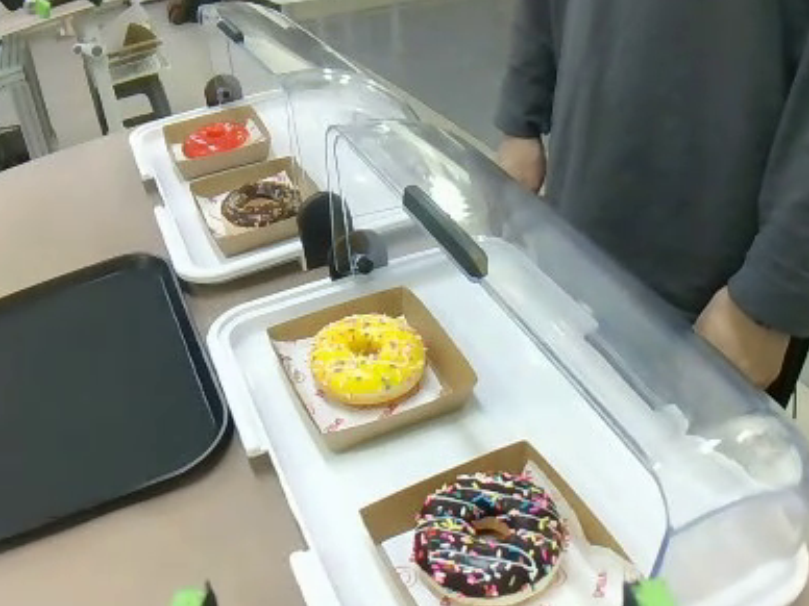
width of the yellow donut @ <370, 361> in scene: 3 in
